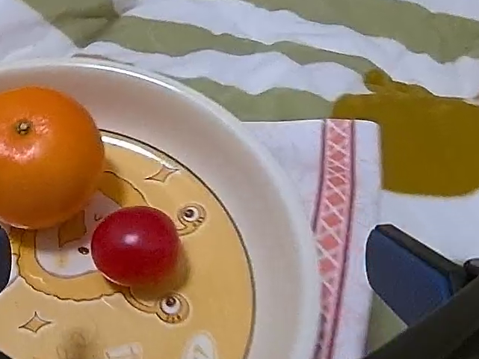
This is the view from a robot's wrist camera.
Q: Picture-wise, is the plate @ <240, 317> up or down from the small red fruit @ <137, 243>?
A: down
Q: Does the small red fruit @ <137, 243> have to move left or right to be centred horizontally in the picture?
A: right
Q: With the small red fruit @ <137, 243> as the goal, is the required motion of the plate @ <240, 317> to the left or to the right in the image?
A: left
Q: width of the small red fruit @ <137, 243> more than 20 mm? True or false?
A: true
